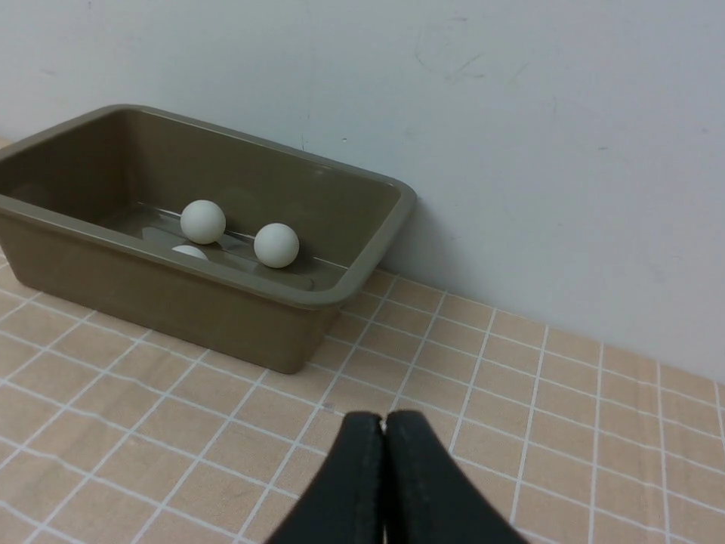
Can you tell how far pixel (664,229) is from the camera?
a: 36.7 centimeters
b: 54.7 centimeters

b

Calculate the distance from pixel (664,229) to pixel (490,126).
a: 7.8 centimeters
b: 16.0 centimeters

b

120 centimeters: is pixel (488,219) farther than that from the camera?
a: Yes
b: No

b

